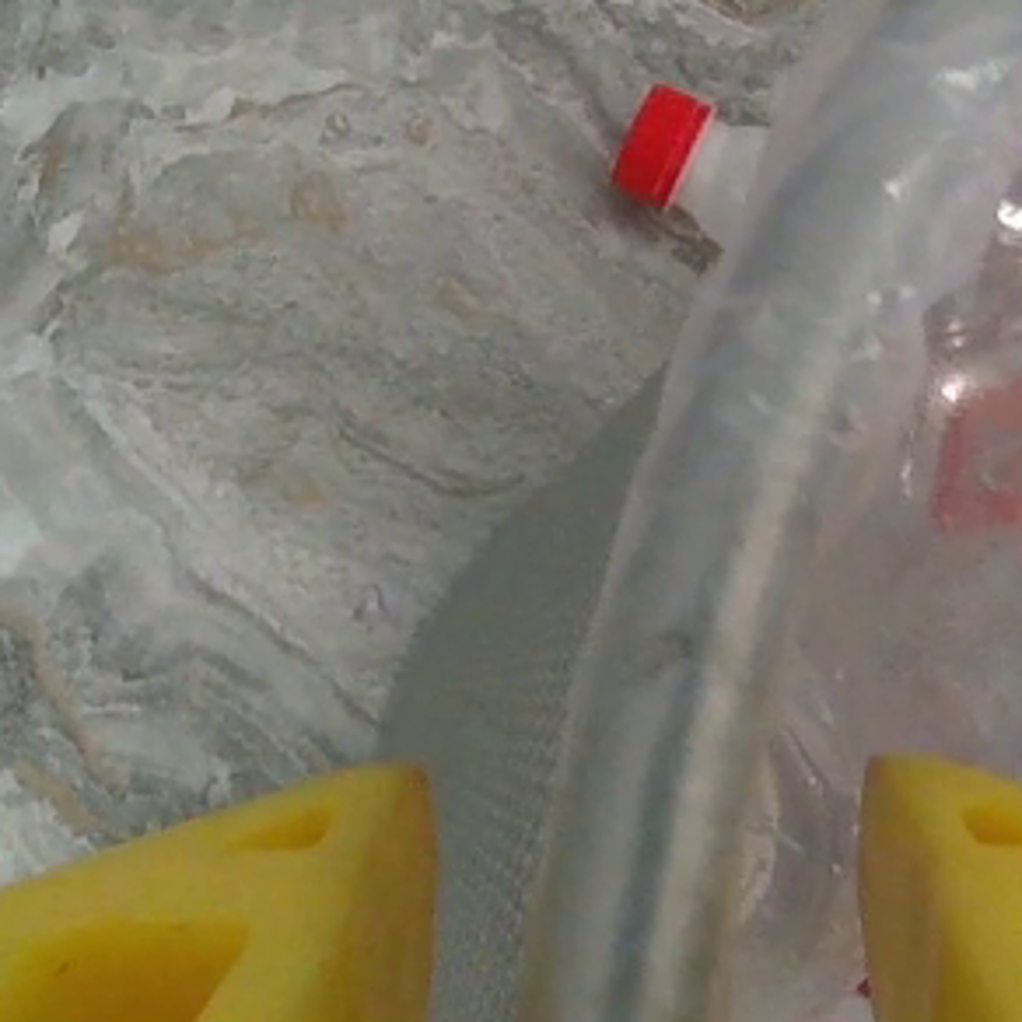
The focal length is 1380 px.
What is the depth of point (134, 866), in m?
0.074
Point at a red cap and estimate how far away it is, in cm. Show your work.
Position in the image: (670, 117)
Edge pixels: (634, 195), (684, 95)
Span in pixels = sqrt((684 - 634)^2 + (195 - 95)^2) = 112 px
Physical span: about 3.0 cm
Depth = focal length * physical span / span in pixels = 1380 * 3.0 / 112 = 37.0 cm
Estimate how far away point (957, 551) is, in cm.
20.3
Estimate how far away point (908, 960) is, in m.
0.079
